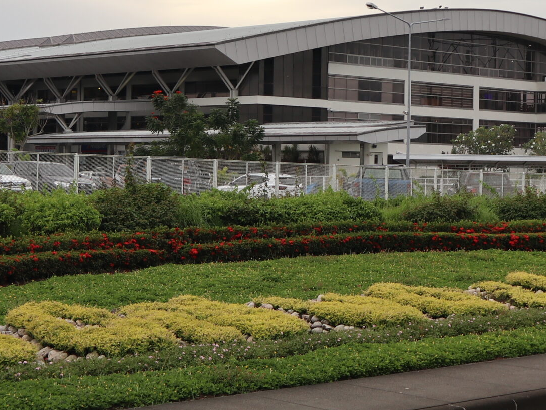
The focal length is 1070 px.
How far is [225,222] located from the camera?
24.5 m

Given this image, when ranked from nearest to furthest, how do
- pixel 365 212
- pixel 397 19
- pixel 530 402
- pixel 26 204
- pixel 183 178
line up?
pixel 530 402
pixel 26 204
pixel 365 212
pixel 183 178
pixel 397 19

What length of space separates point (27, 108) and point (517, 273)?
63.6m

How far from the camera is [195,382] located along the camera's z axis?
351 inches

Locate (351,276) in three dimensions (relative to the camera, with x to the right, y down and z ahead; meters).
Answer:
(1.27, 1.14, 17.22)

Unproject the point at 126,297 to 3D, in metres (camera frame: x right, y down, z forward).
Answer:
(-1.90, 1.19, 13.97)

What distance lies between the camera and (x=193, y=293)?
1453 centimetres

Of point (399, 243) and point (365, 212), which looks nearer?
point (399, 243)

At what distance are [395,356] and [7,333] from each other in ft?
13.6

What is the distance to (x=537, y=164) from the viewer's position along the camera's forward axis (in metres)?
72.1

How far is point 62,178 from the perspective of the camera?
114 feet

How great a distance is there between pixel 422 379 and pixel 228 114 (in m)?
49.1

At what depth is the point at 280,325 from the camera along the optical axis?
38.5ft

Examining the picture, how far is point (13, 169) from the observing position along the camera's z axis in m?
33.6

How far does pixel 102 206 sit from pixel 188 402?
531 inches

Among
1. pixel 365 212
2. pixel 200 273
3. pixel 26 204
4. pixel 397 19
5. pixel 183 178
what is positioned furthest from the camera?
pixel 397 19

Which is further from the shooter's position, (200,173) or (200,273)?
(200,173)

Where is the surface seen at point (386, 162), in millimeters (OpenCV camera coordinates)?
(7422, -2764, 69348)

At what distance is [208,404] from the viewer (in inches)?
334

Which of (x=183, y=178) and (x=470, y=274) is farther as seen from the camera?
(x=183, y=178)

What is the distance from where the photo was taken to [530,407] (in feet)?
29.6

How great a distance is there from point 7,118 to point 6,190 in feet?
185

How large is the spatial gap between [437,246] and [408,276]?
631 cm
